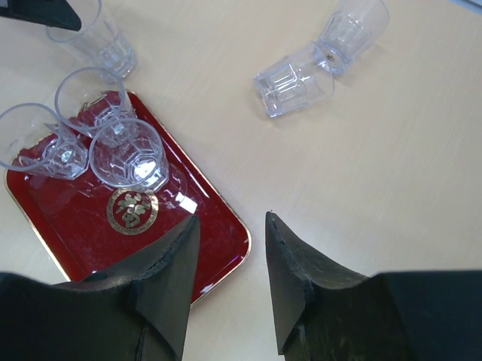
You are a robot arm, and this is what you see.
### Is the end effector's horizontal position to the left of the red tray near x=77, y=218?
No.

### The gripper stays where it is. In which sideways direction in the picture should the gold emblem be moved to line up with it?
Right.

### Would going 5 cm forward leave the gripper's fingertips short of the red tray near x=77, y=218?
Yes.

